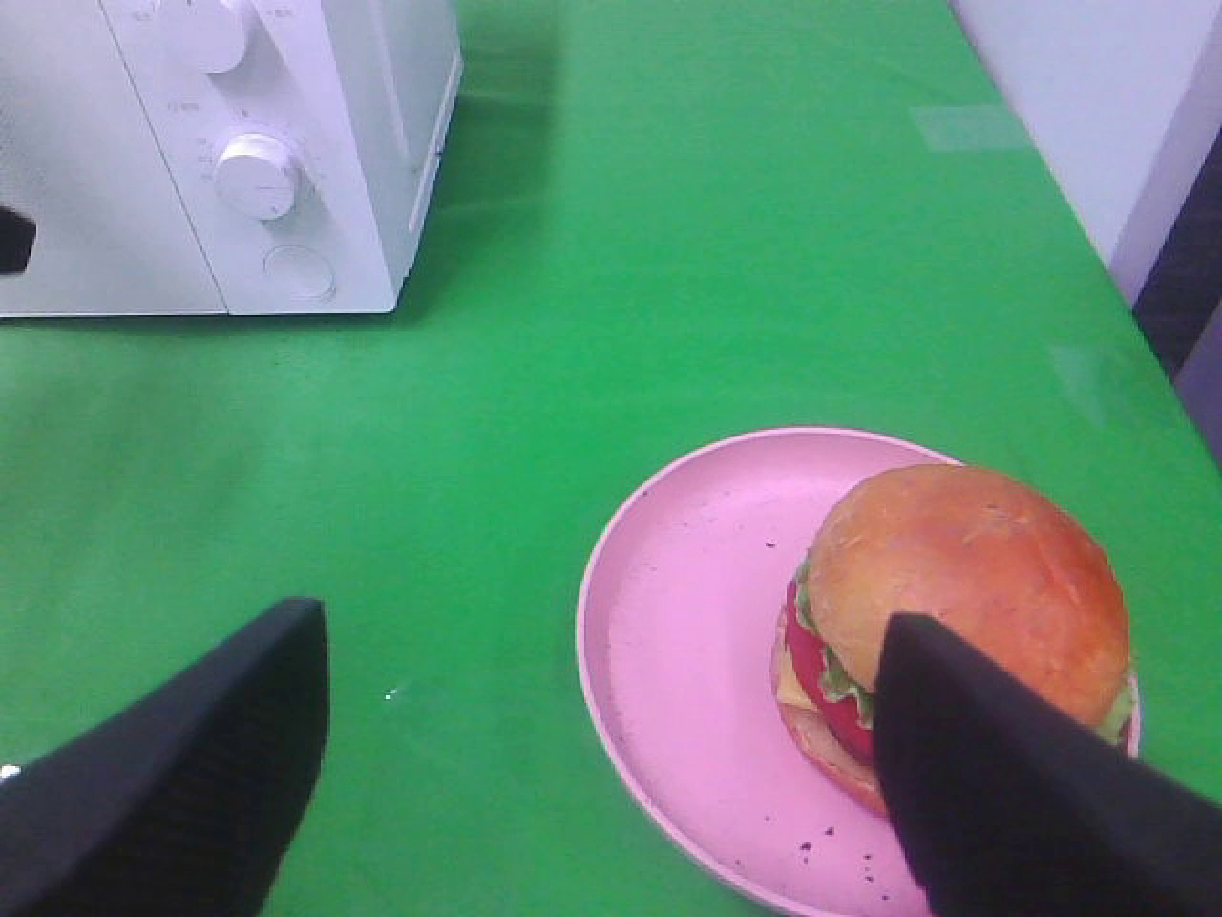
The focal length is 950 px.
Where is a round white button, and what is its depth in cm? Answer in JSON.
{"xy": [205, 29], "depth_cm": 39.0}
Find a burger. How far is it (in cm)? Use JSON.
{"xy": [961, 545], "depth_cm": 31.4}
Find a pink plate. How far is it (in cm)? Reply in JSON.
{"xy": [711, 535], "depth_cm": 43.3}
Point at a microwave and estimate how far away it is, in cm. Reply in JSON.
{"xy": [214, 157], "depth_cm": 44.8}
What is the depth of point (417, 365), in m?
0.51
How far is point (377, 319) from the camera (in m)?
0.54
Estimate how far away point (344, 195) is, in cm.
46.3
